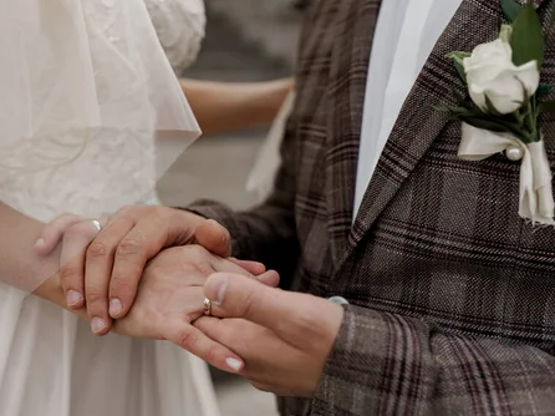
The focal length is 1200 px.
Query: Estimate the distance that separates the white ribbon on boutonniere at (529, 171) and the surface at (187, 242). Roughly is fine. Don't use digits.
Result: nine inches
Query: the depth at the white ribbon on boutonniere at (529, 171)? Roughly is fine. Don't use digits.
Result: twenty-six inches
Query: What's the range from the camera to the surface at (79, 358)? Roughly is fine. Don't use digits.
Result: thirty-two inches
